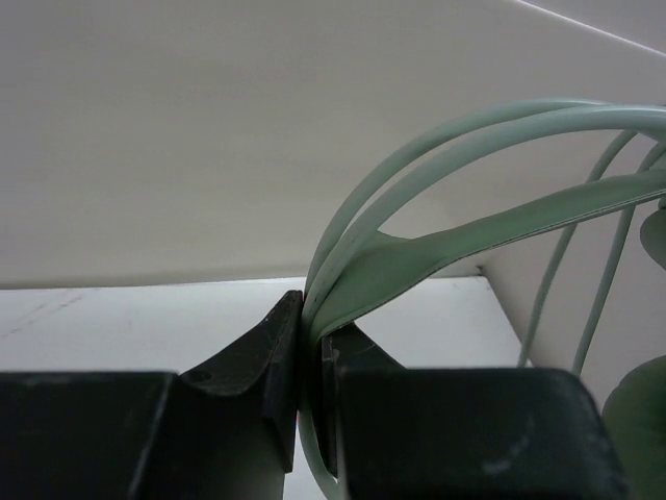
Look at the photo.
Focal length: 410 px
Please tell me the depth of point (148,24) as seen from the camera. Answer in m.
0.364m
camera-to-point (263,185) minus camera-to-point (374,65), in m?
0.116m
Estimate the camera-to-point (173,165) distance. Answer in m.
0.503m
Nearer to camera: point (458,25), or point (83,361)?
point (458,25)
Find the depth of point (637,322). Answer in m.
0.762m
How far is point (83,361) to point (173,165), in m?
0.318m
